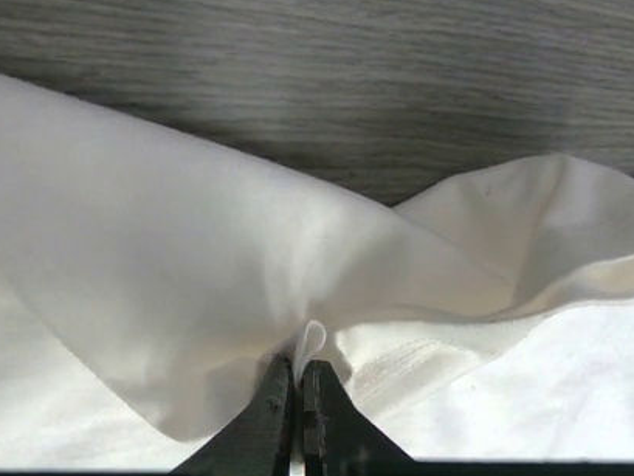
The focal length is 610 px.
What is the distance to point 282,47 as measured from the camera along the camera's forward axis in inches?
6.00

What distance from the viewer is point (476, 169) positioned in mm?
194

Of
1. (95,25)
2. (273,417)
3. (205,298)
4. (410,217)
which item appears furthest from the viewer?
(410,217)

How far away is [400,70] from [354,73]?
14 mm

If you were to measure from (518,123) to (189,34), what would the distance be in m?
0.106

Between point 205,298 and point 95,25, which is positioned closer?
point 95,25

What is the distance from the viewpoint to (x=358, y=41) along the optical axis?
0.160m

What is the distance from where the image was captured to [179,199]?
15.1 cm

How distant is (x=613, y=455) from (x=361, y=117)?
24.8 centimetres

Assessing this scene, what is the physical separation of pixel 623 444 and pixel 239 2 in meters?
0.294

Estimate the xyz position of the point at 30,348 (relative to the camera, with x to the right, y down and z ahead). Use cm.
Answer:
(-7.4, 2.9, 15.5)

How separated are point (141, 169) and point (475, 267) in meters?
0.098

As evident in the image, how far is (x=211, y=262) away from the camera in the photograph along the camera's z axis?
0.159m

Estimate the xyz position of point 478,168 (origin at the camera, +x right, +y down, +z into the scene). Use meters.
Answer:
(0.051, -0.022, 0.194)

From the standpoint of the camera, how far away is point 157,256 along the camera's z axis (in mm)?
154

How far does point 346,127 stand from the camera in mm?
168

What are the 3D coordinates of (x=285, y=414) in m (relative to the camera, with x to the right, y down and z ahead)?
(-0.005, 0.031, 0.104)

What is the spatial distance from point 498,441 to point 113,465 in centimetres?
16.3

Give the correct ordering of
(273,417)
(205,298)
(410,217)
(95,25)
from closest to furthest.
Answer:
(273,417), (95,25), (205,298), (410,217)

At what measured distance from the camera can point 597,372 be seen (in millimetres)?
271

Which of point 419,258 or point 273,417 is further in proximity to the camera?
point 419,258

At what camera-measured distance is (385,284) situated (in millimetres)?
175

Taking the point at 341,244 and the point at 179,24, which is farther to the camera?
the point at 341,244
